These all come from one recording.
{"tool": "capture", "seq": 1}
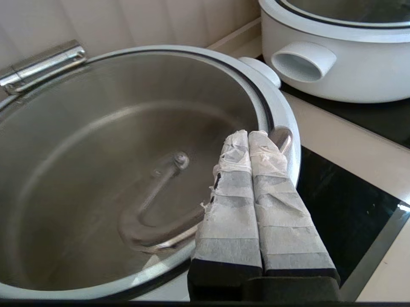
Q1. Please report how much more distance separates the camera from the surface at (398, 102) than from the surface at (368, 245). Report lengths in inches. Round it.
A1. 5 inches

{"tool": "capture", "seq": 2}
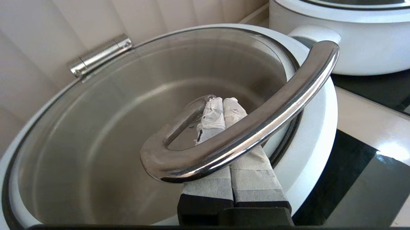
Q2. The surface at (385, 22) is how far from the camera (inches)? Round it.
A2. 11 inches

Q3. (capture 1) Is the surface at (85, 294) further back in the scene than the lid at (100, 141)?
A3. no

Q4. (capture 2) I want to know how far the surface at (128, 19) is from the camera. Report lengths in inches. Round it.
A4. 15 inches

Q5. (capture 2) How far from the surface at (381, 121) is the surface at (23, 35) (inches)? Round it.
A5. 22 inches

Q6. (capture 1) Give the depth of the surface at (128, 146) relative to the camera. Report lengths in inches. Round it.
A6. 15 inches

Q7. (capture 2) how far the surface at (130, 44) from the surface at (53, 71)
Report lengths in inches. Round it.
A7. 5 inches

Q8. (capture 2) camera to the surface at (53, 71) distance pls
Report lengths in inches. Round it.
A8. 13 inches

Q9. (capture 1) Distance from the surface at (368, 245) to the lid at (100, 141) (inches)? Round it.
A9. 14 inches

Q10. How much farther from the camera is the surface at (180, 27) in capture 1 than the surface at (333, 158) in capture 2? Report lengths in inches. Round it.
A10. 8 inches

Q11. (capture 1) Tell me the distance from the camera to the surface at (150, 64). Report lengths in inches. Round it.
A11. 14 inches

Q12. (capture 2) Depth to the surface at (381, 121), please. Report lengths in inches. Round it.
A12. 12 inches

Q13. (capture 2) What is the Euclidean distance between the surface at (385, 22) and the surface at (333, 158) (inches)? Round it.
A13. 8 inches

